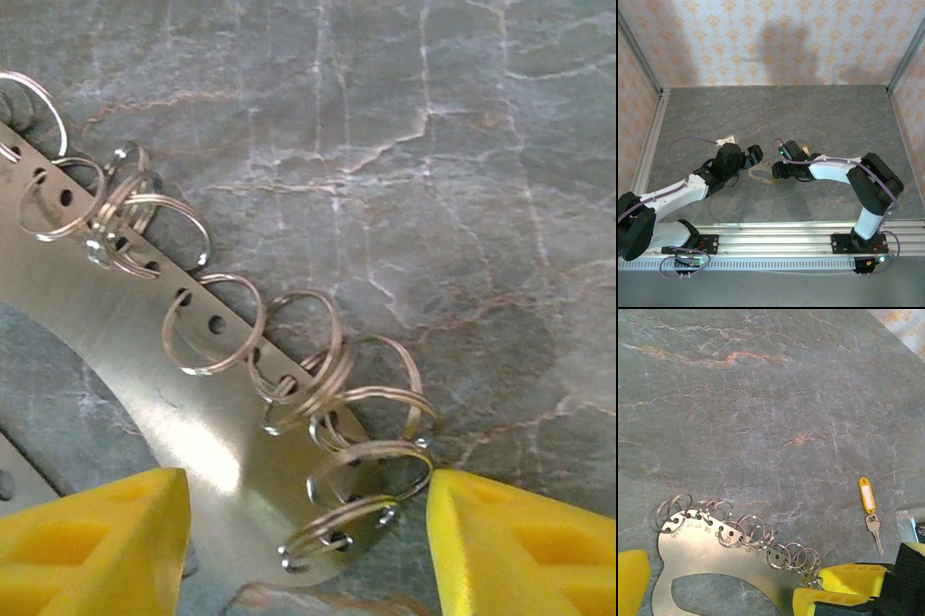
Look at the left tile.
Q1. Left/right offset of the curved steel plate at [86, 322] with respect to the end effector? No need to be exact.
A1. 0.05m left to line up with the curved steel plate at [86, 322].

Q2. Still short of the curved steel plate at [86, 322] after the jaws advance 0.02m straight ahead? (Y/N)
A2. Y

